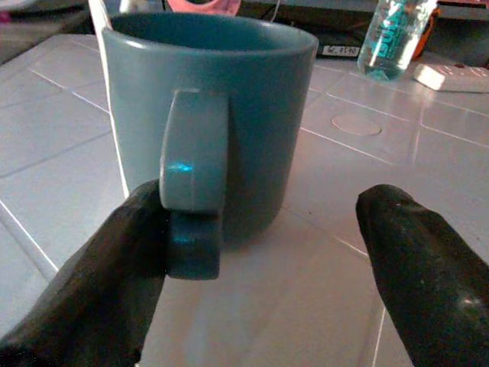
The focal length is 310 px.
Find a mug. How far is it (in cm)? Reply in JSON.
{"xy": [208, 89], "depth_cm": 9.3}
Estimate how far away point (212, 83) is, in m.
0.092
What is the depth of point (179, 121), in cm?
8.1
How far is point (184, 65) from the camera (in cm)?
9.0
